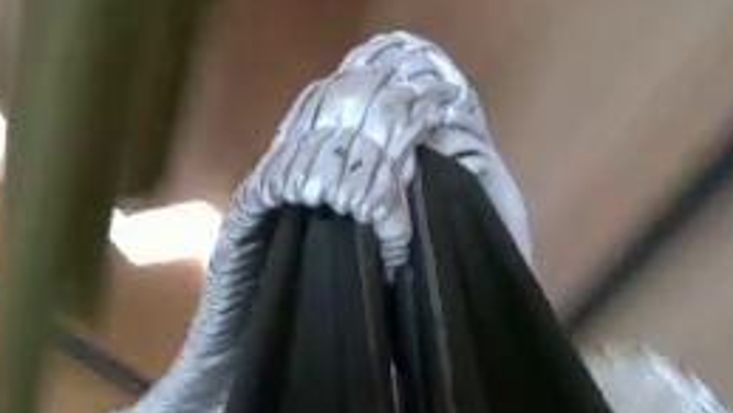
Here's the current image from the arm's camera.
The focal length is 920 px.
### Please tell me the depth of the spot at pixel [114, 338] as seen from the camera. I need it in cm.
About 98 cm

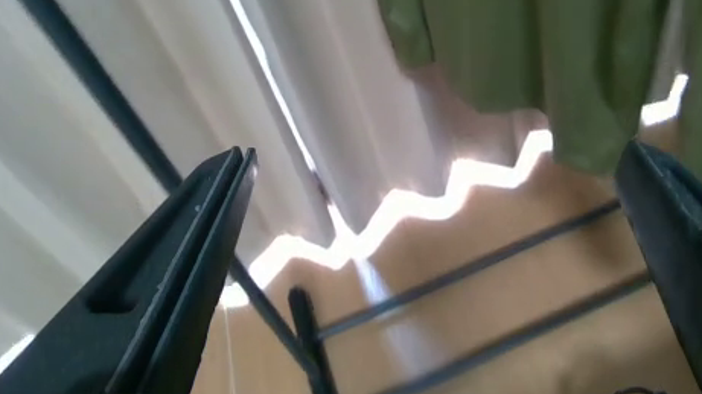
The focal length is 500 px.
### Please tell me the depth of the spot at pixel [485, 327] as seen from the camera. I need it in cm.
About 85 cm

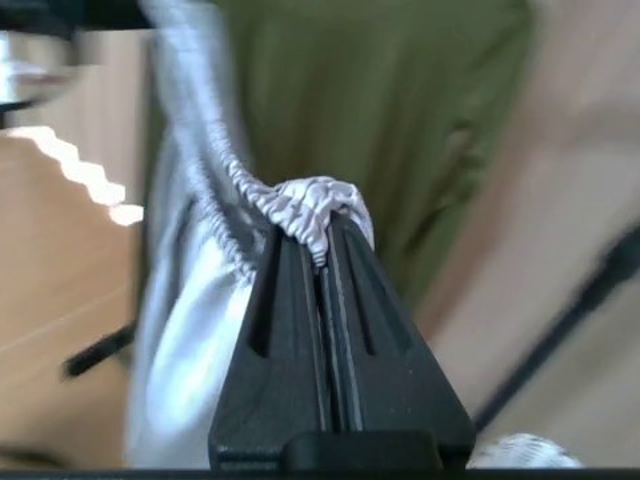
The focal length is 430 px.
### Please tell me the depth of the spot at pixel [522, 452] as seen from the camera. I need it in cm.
About 63 cm

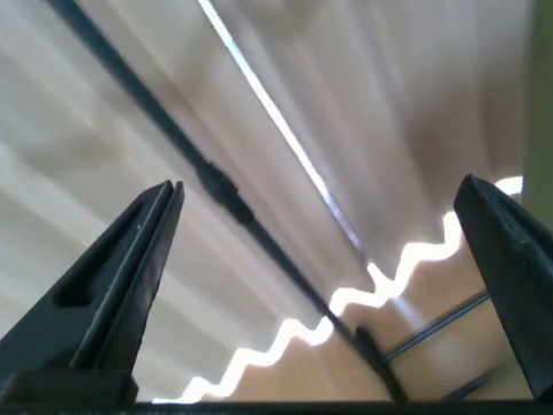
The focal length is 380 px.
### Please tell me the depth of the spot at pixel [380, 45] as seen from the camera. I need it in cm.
About 64 cm

